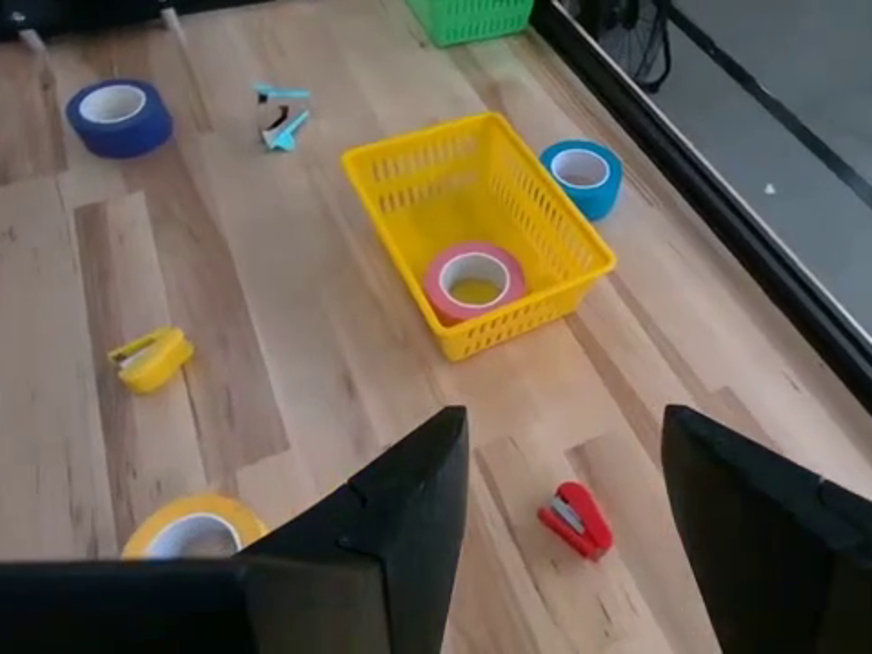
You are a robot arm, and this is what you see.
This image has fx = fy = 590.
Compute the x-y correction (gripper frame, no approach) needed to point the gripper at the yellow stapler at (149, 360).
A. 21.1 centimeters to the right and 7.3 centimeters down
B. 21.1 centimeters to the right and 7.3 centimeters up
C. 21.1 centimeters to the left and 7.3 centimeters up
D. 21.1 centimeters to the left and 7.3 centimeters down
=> D
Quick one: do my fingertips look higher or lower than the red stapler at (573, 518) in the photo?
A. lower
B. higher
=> B
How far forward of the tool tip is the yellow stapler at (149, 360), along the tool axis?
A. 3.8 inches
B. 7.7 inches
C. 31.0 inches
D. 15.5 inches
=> B
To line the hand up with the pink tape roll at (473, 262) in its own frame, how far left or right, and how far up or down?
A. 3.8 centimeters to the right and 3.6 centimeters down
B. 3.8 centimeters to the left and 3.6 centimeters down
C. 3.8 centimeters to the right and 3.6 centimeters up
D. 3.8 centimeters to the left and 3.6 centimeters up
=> B
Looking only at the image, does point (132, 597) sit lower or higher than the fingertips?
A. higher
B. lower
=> B
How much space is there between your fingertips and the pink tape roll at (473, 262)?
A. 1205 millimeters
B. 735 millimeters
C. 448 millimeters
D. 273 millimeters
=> D
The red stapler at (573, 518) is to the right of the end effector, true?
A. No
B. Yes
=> B
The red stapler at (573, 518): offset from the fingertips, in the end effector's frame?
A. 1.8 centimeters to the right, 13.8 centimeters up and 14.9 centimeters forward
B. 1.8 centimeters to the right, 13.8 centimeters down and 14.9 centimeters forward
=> B
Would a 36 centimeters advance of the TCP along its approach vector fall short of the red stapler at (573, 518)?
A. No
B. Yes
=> A
